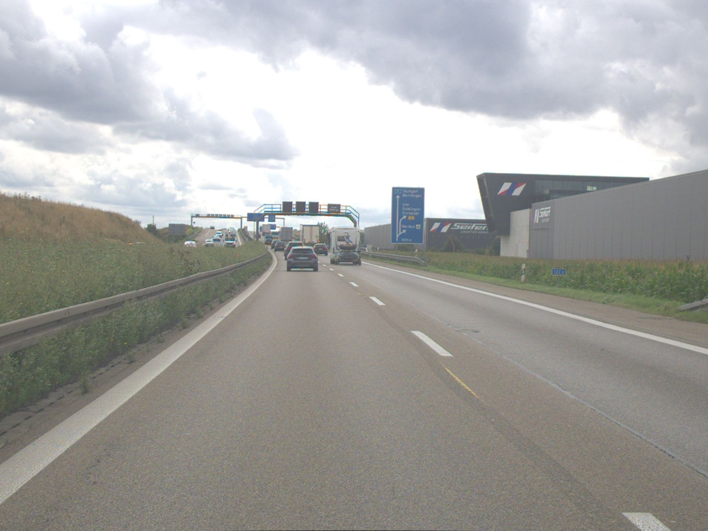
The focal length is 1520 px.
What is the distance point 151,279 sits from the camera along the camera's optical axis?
23519 mm

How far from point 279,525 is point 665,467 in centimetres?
347

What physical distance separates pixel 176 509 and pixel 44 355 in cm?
571

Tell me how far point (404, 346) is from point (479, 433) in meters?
10.1

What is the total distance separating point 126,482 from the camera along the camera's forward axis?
9620 millimetres

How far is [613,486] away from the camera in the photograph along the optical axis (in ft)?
31.7

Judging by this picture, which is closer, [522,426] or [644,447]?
[644,447]

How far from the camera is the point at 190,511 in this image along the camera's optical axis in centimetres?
865

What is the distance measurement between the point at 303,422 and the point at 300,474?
9.54ft

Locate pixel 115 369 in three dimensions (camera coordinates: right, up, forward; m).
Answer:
(-2.88, -1.25, 18.31)

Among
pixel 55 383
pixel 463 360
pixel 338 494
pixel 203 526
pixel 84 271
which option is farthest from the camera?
pixel 463 360

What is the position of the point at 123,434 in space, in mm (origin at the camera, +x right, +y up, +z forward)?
(-1812, -1325, 11922)

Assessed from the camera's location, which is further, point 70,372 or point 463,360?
point 463,360

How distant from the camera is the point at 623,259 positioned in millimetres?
69838

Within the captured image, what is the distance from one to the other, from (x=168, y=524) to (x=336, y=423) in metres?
4.76

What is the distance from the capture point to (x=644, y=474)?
10.2m

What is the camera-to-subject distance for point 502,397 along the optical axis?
1523cm

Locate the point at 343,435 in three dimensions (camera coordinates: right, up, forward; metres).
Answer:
(-0.08, -1.35, 12.10)

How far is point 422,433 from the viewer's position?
1227 centimetres

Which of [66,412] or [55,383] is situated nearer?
[66,412]

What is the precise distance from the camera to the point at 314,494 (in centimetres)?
924

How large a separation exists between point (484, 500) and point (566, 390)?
7.08m

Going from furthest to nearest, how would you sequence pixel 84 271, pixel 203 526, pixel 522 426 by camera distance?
pixel 84 271 → pixel 522 426 → pixel 203 526
